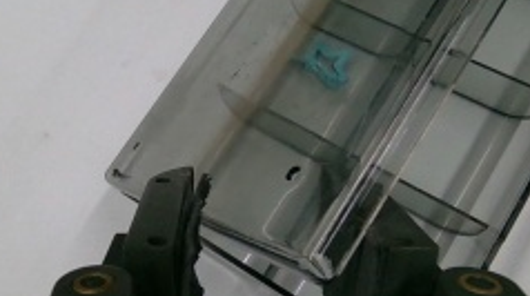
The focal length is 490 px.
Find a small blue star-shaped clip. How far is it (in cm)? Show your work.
Position in the image: (324, 61)
Opposite edges: (303, 55), (346, 72)
Size in pixels = sqrt((346 - 303)**2 + (72 - 55)**2) = 46 px
Actual size ~ 2.2 cm
Distance = focal length * actual size / size in pixels = 490 * 2.2 / 46 = 23.4 cm
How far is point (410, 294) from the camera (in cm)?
8.1
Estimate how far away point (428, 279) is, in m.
0.080
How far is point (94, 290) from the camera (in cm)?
7.3
